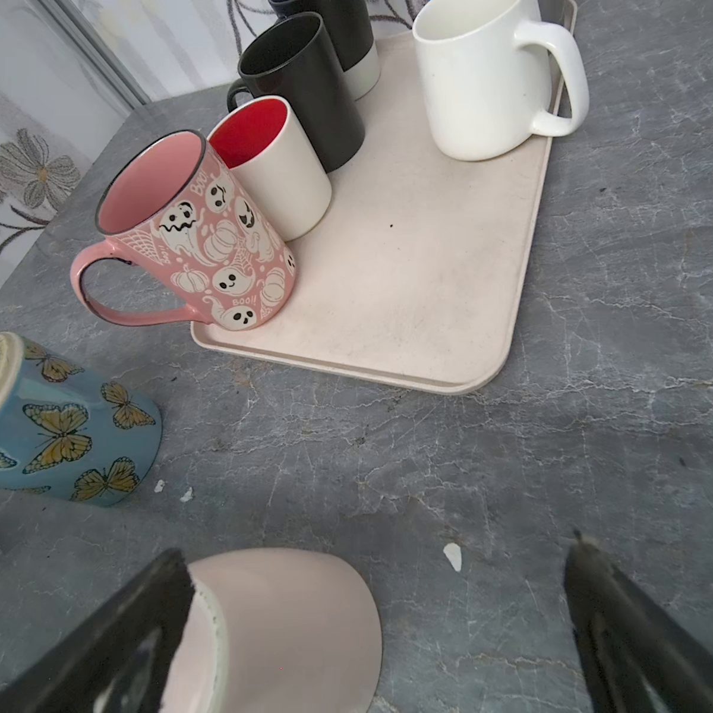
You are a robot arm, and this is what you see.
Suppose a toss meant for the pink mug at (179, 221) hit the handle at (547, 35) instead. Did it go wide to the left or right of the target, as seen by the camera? right
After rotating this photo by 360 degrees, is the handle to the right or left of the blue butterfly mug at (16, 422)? right
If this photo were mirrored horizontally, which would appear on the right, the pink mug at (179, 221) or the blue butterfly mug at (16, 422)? the blue butterfly mug
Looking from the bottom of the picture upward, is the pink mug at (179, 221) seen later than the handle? no
